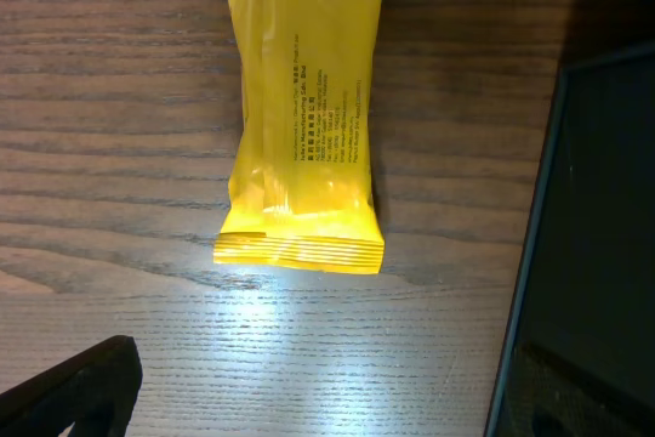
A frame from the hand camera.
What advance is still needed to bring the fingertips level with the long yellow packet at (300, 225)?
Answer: 0.058 meters or so.
